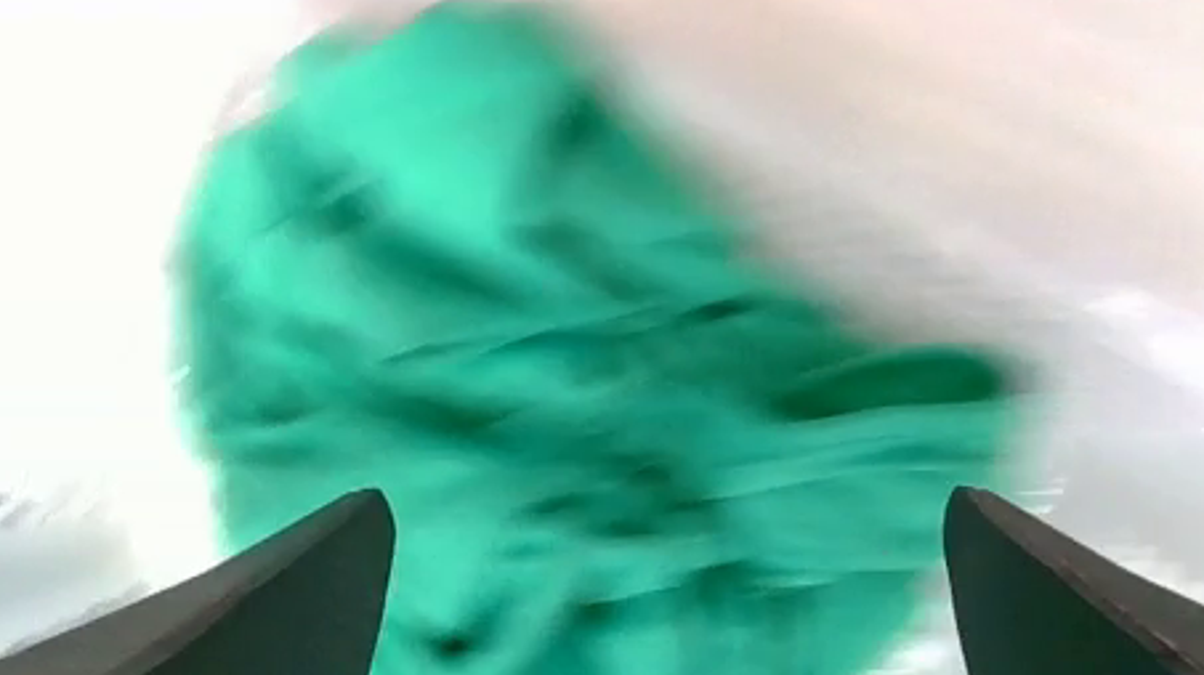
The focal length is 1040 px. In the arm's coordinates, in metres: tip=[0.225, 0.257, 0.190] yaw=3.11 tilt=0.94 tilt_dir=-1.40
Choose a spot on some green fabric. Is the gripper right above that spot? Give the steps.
Green fabric: at (684, 445)
Spot straight below the gripper: (798, 477)
Offset right in the picture ~ -0.031 m
Offset up in the picture ~ 0.009 m
Picture right, in the arm's axes = (cos(yaw), sin(yaw)) = (cos(3.11), sin(3.11)) = (-1.000, 0.032)
Picture up, in the arm's axes = (-sin(yaw), cos(yaw)) = (-0.032, -1.000)
Move = offset right * picture right + offset up * picture up = -0.031 * (-1.000, 0.032) + 0.009 * (-0.032, -1.000) = (0.031, -0.010) m
Target = tip + move = (0.225, 0.257) + (0.031, -0.010) = (0.256, 0.247) m
Length of the move = sqrt(0.031**2 + (-0.010)**2) = 0.033 m
Lined up (within 0.02 m)? 0.033 >= 0.02, so no
